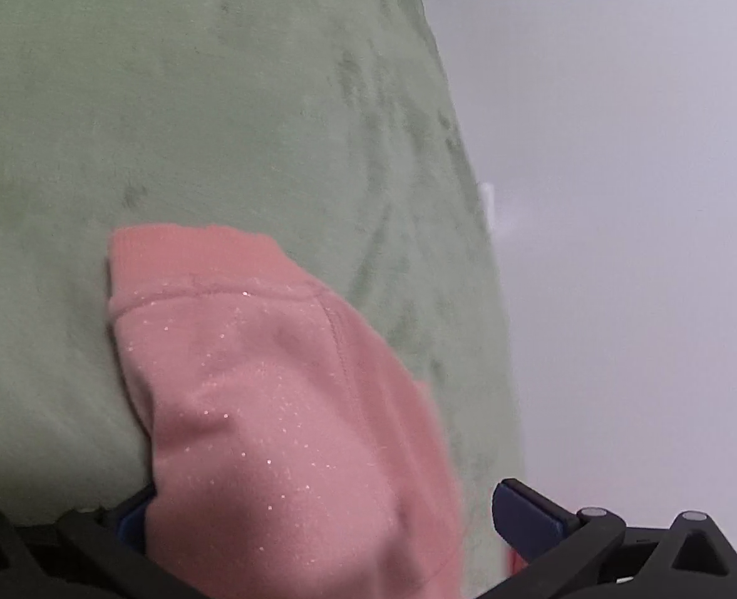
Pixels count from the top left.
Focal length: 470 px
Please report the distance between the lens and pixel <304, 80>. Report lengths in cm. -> ~31 centimetres
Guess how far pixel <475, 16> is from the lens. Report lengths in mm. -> ~939 millimetres
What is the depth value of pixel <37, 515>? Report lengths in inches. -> ~4 inches
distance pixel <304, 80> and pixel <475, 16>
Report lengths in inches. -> ~34 inches
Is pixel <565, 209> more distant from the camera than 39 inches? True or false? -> false
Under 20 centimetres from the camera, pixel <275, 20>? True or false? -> false
